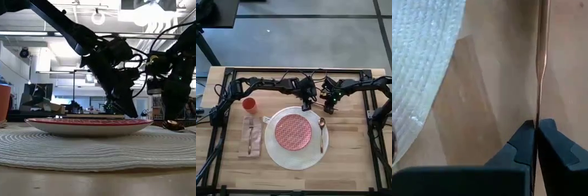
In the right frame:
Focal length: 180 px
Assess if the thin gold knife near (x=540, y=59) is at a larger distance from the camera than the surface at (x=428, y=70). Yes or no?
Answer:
no
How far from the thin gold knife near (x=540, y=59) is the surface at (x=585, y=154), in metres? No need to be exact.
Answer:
0.06 metres
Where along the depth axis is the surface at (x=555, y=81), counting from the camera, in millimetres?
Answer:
101 millimetres
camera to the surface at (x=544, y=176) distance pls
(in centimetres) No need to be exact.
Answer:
8 centimetres
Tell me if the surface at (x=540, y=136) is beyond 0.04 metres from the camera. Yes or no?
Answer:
yes
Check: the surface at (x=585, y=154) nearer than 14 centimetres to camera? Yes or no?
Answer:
yes
